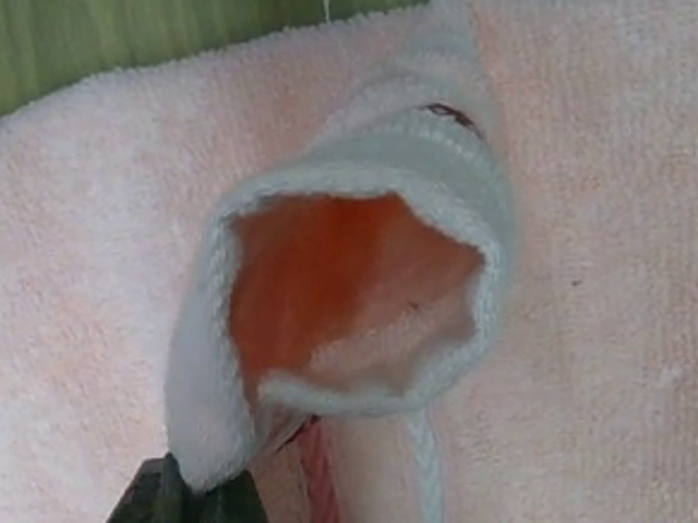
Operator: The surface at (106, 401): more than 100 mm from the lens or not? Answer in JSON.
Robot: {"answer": true}
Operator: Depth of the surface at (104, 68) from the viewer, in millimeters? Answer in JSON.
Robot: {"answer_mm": 242}
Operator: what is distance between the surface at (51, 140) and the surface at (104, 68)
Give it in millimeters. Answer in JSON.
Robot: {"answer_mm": 23}
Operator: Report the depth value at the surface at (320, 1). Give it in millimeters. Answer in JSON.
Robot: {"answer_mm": 231}
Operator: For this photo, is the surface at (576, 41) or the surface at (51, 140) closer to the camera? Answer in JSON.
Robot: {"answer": "surface at (576, 41)"}
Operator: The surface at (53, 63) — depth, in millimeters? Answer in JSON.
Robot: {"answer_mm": 243}
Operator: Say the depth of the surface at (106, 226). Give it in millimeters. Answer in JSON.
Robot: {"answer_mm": 246}
